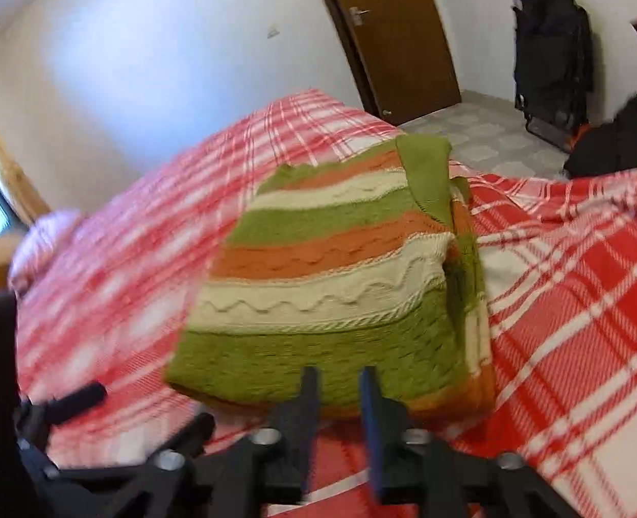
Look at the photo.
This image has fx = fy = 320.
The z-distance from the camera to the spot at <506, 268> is 0.196 metres.
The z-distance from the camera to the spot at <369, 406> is 0.090 metres.
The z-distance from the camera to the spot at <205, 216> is 0.473 metres.
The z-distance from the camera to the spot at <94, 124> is 1.710 metres.
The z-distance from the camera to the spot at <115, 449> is 0.195 metres.
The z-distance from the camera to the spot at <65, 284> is 0.657 metres.
